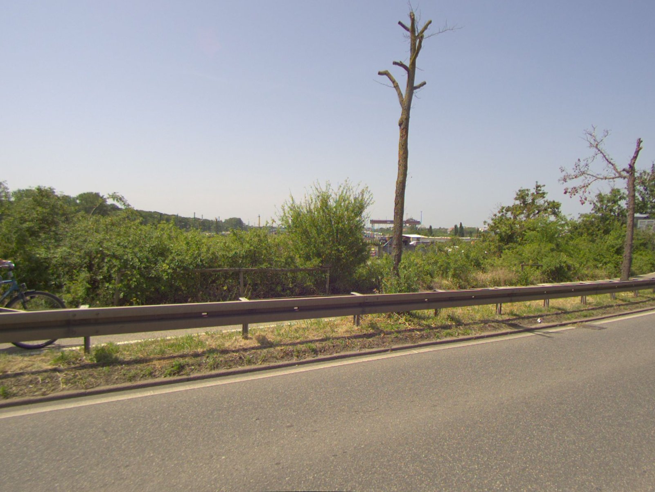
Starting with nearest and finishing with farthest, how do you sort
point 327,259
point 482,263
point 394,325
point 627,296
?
point 394,325
point 327,259
point 627,296
point 482,263

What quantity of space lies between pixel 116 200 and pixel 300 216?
4.50 metres

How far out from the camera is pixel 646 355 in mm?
6283

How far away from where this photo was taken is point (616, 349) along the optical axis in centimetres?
661

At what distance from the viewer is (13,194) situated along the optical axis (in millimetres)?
7209

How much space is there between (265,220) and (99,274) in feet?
12.1

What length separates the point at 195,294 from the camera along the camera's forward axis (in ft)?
27.0

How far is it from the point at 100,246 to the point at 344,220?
20.1 ft

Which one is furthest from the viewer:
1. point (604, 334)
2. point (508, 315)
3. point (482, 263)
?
point (482, 263)

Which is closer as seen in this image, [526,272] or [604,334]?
[604,334]

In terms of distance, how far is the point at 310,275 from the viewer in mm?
12092

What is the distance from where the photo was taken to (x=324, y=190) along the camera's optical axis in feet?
35.3

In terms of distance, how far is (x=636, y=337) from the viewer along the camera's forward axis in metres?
7.68

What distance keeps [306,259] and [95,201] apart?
4.96 metres

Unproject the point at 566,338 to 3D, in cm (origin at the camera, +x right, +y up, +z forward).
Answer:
(425, -159, 737)

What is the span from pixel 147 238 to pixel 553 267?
17892 millimetres

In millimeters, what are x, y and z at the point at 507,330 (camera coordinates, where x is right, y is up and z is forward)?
(3412, -1539, 7796)

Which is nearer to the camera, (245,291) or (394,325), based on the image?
(394,325)

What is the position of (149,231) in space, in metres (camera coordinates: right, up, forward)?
(-3.66, 0.29, 8.12)

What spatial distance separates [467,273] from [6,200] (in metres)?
13.5

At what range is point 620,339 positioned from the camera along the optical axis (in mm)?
7405

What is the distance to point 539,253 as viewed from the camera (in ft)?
63.2

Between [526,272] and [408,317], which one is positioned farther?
[526,272]
